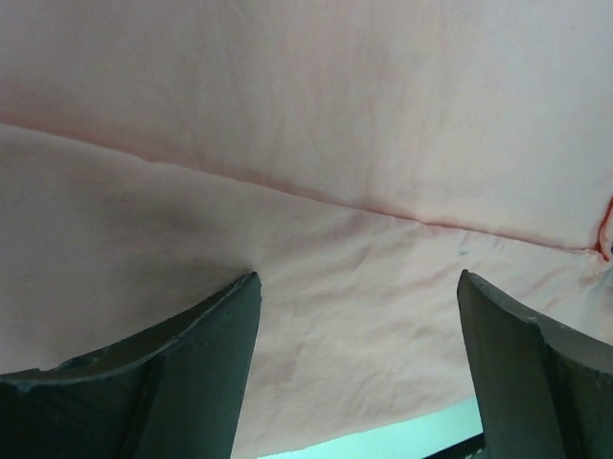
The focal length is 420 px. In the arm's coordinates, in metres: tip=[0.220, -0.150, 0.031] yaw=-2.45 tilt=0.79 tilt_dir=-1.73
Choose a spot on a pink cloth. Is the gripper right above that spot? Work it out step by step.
Pink cloth: pixel (355, 147)
Spot straight below the gripper: (322, 258)
Offset right in the picture ≈ 0.017 m
Offset up in the picture ≈ 0.043 m
Picture right, in the arm's axes = (cos(yaw), sin(yaw)) = (cos(-2.45), sin(-2.45)) = (-0.770, -0.638)
Picture up, in the arm's axes = (-sin(yaw), cos(yaw)) = (0.638, -0.770)
Move = offset right × picture right + offset up × picture up = 0.017 × (-0.770, -0.638) + 0.043 × (0.638, -0.770) = (0.014, -0.044) m
New position = tip + move = (0.220, -0.150) + (0.014, -0.044) = (0.234, -0.194) m
Length of the move = √(0.014² + (-0.044)²) = 0.046 m
Lined up (within 0.02 m)? 0.046 ≥ 0.02, so no
